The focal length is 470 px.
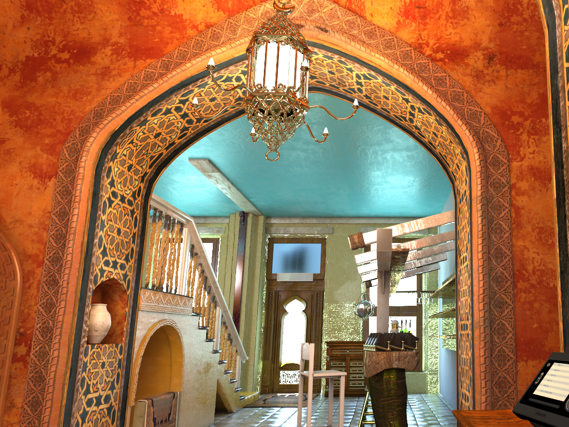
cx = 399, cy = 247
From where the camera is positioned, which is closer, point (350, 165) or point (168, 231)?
point (168, 231)

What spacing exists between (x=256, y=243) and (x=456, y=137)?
8.28 m

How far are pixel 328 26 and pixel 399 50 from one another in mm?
731

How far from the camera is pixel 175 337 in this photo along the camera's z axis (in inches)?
251

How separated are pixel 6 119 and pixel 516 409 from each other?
5275 mm

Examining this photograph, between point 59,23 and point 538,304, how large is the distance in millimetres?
5371

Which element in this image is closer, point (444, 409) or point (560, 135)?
point (560, 135)

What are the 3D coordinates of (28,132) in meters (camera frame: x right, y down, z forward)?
(-3.51, -1.09, 4.46)

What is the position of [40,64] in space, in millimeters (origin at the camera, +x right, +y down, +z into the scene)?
(-3495, -1770, 4575)

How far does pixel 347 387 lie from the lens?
11.1 metres

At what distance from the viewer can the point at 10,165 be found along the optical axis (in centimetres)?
439

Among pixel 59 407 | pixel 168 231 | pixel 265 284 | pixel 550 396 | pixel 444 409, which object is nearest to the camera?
pixel 550 396

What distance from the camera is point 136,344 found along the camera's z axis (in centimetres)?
530

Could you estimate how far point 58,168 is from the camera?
440cm

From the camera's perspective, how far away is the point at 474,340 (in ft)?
14.0

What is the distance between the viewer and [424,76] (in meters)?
4.67

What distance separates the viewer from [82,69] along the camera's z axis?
180 inches

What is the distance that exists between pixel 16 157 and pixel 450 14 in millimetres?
4315

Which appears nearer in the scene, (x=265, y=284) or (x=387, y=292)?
(x=387, y=292)

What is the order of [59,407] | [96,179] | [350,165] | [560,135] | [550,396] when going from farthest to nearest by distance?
[350,165]
[96,179]
[59,407]
[560,135]
[550,396]

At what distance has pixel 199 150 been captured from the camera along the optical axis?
7.82 metres

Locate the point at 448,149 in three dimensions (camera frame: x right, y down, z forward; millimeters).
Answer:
(526, -1066, 5141)

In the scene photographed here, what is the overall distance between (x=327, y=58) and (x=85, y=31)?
234cm
